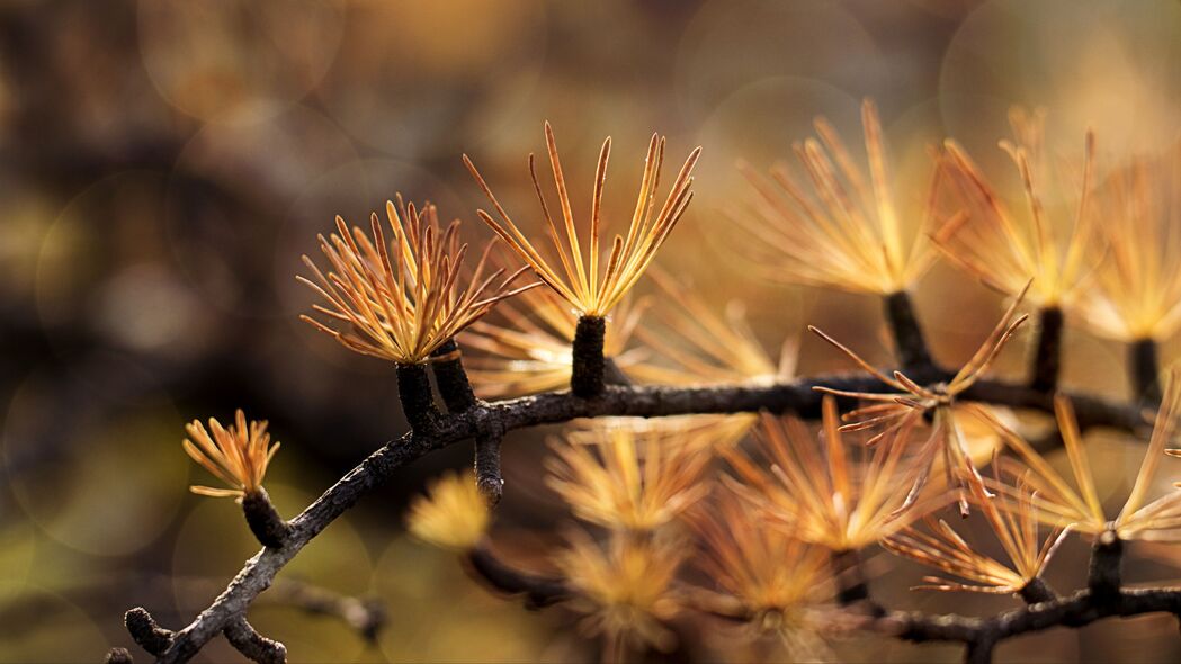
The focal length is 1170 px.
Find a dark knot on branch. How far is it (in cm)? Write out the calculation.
Position in the image: (907, 334)
Opposite edges: (893, 293), (921, 374)
Size in pixels = √((921 - 893)² + (374 - 293)²) = 86 px
Real size ≈ 1.3 cm
Distance from the camera = focal length × real size / size in pixels = 1170 × 1.3 / 86 = 17.7 cm
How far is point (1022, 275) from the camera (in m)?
0.19
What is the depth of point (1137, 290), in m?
0.20
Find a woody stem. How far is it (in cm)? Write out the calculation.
Position in the image: (1047, 350)
Opposite edges: (1044, 392), (1052, 307)
Size in pixels = √((1052 - 1044)² + (392 - 307)²) = 85 px
Real size ≈ 1.3 cm
Distance from the camera = focal length × real size / size in pixels = 1170 × 1.3 / 85 = 17.9 cm
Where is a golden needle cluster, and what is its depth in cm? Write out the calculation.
Position in the image: (403, 286)
Opposite edges: (309, 286), (535, 284)
Size in pixels = √((535 - 309)² + (286 - 284)²) = 226 px
Real size ≈ 2.6 cm
Distance from the camera = focal length × real size / size in pixels = 1170 × 2.6 / 226 = 13.5 cm
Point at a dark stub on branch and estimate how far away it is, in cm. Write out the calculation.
Position in the image: (515, 579)
Opposite edges: (467, 558), (562, 599)
Size in pixels = √((562 - 467)² + (599 - 558)²) = 103 px
Real size ≈ 1.7 cm
Distance from the camera = focal length × real size / size in pixels = 1170 × 1.7 / 103 = 19.3 cm
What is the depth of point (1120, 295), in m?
0.20
